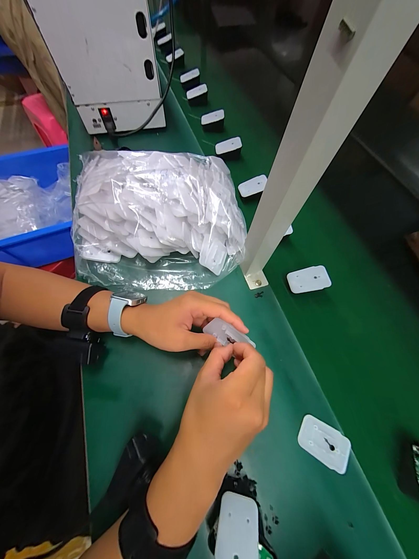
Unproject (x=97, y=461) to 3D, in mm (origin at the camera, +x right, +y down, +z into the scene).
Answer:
(-149, 243, 260)

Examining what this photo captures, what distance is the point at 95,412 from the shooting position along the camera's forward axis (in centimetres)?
27.8

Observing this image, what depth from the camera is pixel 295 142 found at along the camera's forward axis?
0.595 feet

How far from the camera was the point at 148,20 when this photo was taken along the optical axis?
15.89 inches

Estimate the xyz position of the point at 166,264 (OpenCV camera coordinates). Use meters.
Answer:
(-0.084, -0.029, 0.385)

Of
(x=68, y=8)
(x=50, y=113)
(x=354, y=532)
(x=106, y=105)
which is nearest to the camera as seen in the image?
(x=354, y=532)

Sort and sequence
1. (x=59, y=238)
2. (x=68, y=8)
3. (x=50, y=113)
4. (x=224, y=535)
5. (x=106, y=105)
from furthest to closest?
(x=50, y=113) > (x=59, y=238) > (x=106, y=105) > (x=68, y=8) > (x=224, y=535)

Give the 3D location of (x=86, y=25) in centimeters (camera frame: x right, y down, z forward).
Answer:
(-24.1, -49.7, 38.3)

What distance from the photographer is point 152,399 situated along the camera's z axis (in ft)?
0.943

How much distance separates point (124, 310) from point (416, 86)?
1.408 meters

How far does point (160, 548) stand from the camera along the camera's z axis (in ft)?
0.556

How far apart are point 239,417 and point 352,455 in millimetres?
231

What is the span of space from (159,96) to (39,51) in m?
0.810

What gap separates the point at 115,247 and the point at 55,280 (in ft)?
0.358

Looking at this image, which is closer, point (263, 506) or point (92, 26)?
point (263, 506)

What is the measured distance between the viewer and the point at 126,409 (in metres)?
0.283

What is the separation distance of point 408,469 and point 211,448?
299mm

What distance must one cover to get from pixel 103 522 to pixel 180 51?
122.8cm

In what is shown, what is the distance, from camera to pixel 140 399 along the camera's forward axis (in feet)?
0.942

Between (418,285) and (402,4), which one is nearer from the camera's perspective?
(402,4)

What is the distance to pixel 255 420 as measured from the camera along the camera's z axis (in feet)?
0.579

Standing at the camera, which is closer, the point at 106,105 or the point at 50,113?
the point at 106,105

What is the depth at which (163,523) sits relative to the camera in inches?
6.82
